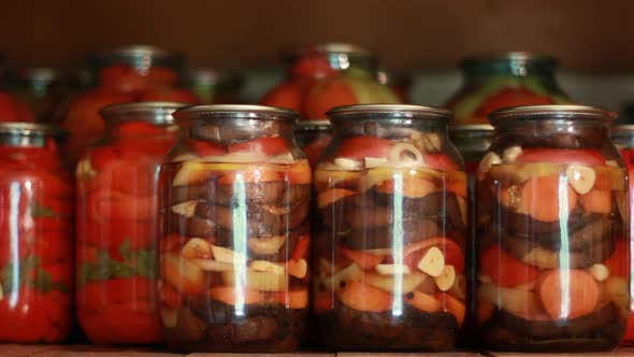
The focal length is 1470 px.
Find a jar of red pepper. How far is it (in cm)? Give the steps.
Location: (121, 223)
Edge pixels: (111, 343), (132, 104)
Apparent size = sqrt((132 - 111)**2 + (343 - 104)**2) = 240 px
Actual size ~ 17.1 cm
Distance = focal length * actual size / apparent size = 1470 * 17.1 / 240 = 104.7 cm
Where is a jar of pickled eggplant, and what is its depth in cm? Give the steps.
Location: (234, 232)
Edge pixels: (232, 351), (236, 105)
Apparent size = sqrt((236 - 232)**2 + (351 - 105)**2) = 246 px
Actual size ~ 16.4 cm
Distance = focal length * actual size / apparent size = 1470 * 16.4 / 246 = 98.0 cm
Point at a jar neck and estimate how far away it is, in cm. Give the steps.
Location: (234, 129)
Edge pixels: (179, 130), (292, 129)
Apparent size = sqrt((292 - 179)**2 + (130 - 129)**2) = 113 px
Actual size ~ 7.6 cm
Distance = focal length * actual size / apparent size = 1470 * 7.6 / 113 = 98.9 cm
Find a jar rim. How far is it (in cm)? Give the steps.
Location: (550, 113)
Edge pixels: (489, 114), (615, 113)
Apparent size = sqrt((615 - 489)**2 + (114 - 113)**2) = 126 px
Actual size ~ 8.4 cm
Distance = focal length * actual size / apparent size = 1470 * 8.4 / 126 = 98.0 cm
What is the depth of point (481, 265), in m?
1.008
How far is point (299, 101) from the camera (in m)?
1.147
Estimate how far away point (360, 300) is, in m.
0.979
